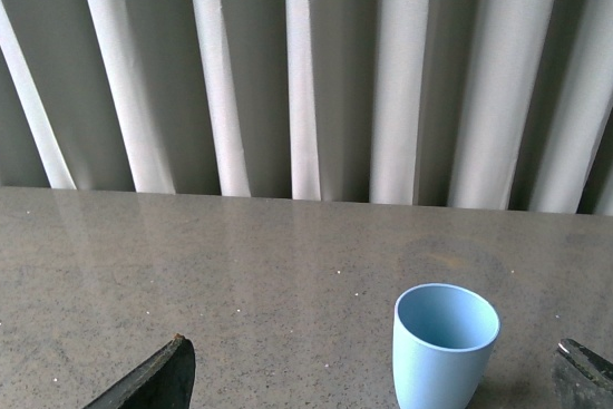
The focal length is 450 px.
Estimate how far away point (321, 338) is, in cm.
46.1
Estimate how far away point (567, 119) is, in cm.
63.9
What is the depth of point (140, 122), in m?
0.688
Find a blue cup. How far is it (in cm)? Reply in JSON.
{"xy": [446, 327], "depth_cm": 37.8}
